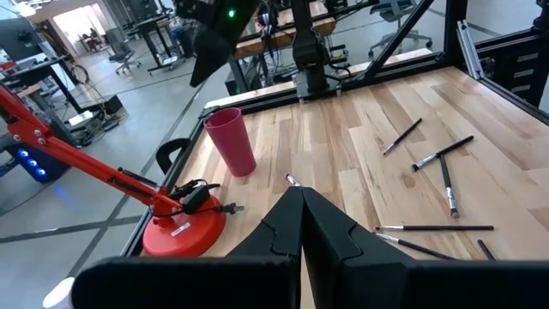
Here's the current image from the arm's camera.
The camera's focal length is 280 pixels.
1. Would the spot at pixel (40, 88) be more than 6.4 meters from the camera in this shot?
No
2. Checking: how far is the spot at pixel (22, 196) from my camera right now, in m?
2.787 meters
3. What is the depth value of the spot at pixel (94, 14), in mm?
4845 millimeters
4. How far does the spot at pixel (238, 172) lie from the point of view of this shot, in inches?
23.1 inches
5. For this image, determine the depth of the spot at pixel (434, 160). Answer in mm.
475 millimeters
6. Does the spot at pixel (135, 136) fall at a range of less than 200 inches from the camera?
Yes
